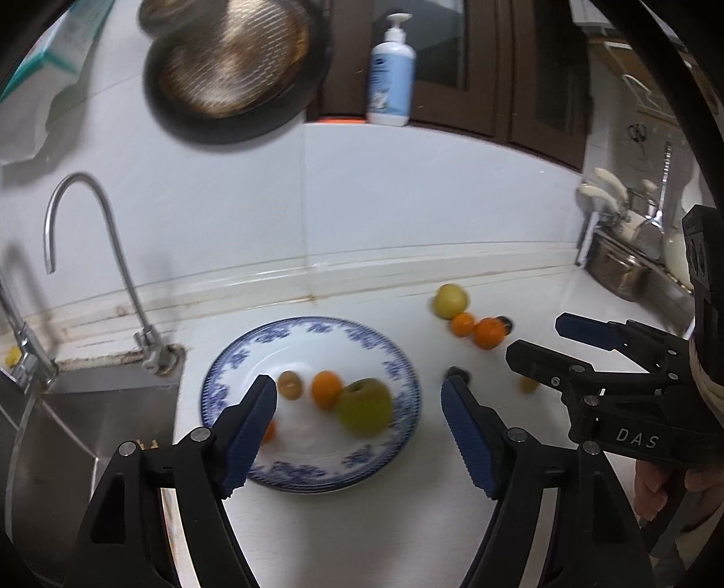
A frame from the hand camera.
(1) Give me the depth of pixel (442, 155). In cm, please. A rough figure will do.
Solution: 35 cm from the camera.
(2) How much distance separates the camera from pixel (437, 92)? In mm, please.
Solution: Pixel (437, 92) sits about 349 mm away.
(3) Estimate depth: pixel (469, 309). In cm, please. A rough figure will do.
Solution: I'd estimate 40 cm.
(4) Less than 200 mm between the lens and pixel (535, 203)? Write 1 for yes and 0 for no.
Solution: 0
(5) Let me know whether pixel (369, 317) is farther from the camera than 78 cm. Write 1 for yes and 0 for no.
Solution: 0
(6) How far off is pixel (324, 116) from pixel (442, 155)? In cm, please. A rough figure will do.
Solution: It comes to 18 cm.
